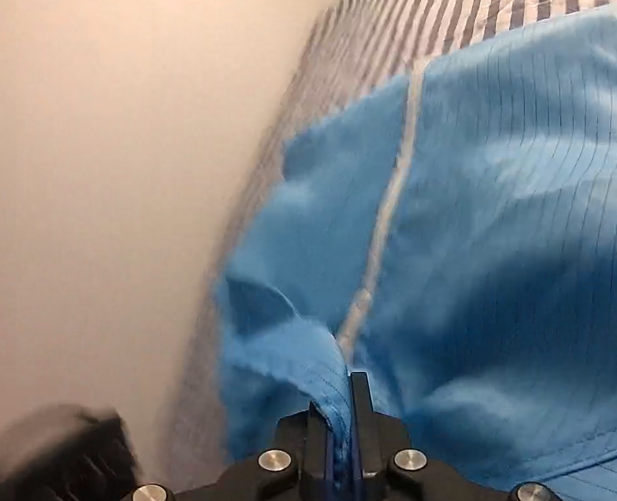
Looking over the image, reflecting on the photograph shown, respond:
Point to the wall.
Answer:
(36, 97)

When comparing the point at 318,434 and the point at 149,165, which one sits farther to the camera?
the point at 149,165

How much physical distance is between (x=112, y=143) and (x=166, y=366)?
0.333 meters

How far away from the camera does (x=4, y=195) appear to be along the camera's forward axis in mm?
423

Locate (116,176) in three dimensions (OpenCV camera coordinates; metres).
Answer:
(-0.265, -0.105, 0.502)

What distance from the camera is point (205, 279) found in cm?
57.9

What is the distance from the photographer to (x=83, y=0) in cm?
43.3

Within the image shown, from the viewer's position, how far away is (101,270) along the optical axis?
1.655 ft

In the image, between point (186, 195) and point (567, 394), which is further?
point (186, 195)

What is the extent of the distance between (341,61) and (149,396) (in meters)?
0.545

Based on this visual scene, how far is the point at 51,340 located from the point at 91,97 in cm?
34.3

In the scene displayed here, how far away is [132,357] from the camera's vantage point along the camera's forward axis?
53.5 centimetres

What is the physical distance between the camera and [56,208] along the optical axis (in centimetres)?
46.5

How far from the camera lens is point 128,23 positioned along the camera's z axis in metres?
0.475

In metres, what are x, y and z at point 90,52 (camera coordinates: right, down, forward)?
(-0.311, -0.283, 0.456)

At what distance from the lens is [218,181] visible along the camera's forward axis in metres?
0.575

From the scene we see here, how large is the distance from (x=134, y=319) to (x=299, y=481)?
0.525 metres
